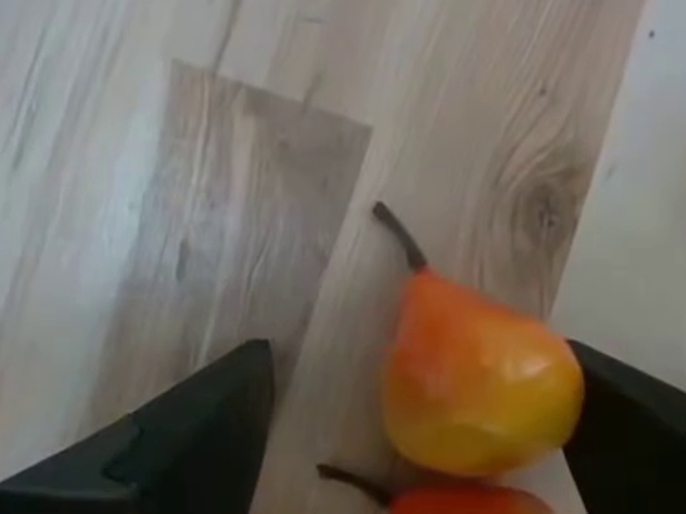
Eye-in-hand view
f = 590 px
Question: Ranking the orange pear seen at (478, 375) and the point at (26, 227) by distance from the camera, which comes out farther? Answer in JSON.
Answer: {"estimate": "point at (26, 227)"}

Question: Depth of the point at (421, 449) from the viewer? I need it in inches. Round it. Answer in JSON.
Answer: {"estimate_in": 4}

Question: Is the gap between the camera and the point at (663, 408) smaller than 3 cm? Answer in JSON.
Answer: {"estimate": false}

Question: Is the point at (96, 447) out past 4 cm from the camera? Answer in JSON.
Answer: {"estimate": true}

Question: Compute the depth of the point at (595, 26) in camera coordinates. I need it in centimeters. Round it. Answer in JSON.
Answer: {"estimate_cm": 12}

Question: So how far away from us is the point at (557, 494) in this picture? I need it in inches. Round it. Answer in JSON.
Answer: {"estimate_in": 4}

